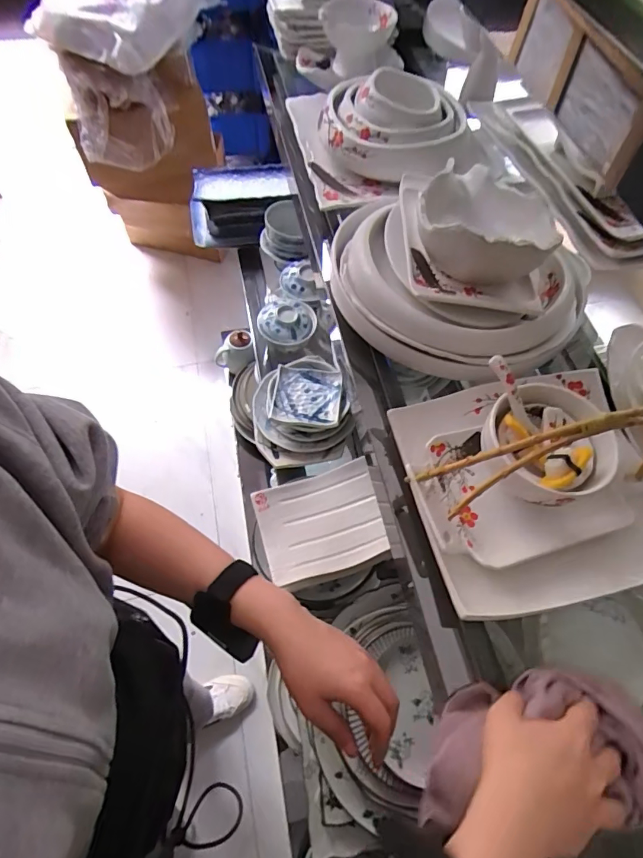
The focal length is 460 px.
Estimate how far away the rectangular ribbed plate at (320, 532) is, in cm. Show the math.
Endpoints: (263, 546), (380, 508)
Actual size ≈ 17.5 cm
Apparent size = √((380 − 263)² + (546 − 508)²) = 123 px
Distance from the camera = focal length × actual size ÷ apparent size = 460 × 17.5 ÷ 123 = 65.4 cm
